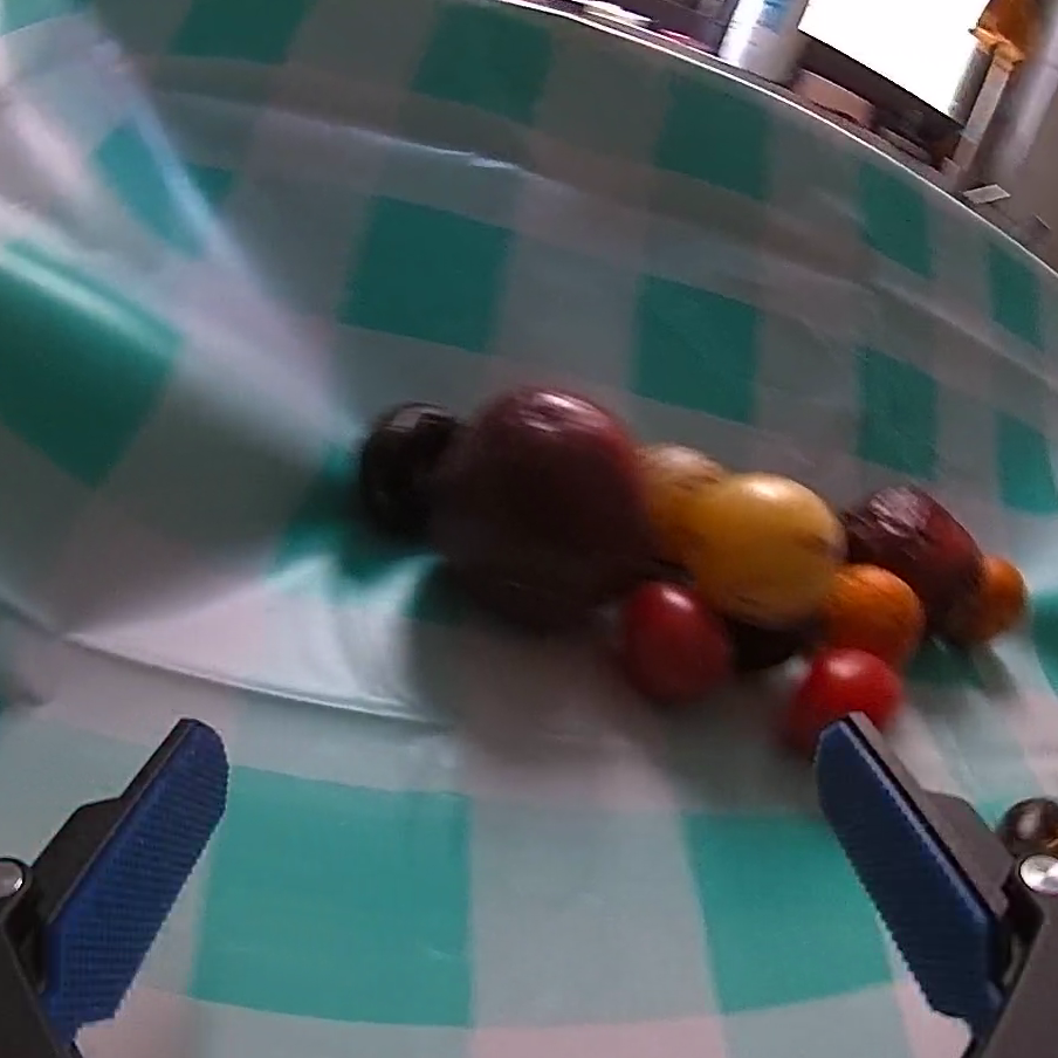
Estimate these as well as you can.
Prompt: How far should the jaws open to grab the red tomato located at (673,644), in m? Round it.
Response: Roughly 0.04 m.

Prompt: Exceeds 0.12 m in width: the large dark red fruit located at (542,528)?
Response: no

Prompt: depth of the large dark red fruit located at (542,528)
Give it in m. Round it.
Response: Close to 0.18 m.

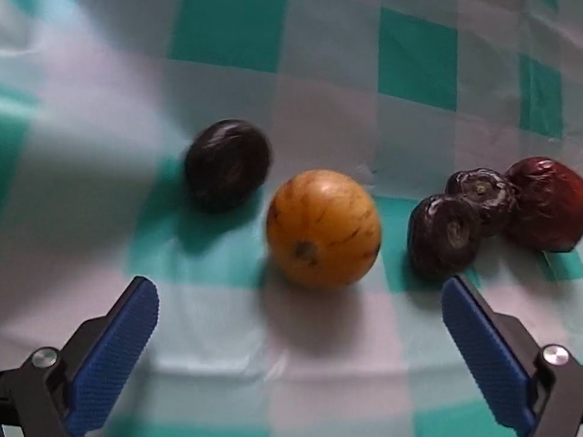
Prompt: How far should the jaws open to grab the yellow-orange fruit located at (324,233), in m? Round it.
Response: Roughly 0.04 m.

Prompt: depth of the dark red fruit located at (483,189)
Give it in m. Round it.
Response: Close to 0.19 m.

